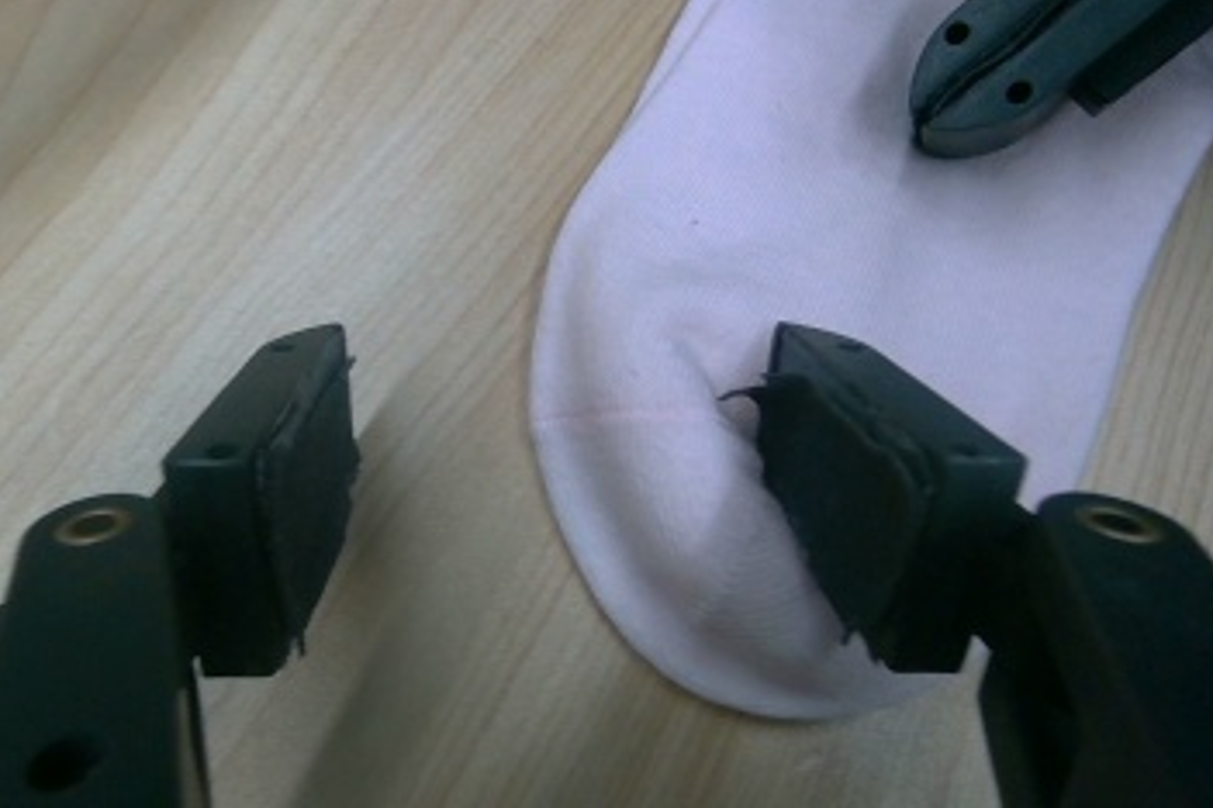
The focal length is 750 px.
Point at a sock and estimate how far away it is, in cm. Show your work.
Position in the image: (765, 212)
Opposite edges: (576, 205), (1098, 415)
Span in the image = √((1098 - 576)² + (415 - 205)²) = 563 px
Actual span ≈ 8.1 cm
Depth = focal length × actual span / span in the image = 750 × 8.1 / 563 = 10.8 cm
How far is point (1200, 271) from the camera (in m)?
0.12
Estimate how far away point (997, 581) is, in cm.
6.5
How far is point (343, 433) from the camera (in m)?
0.09
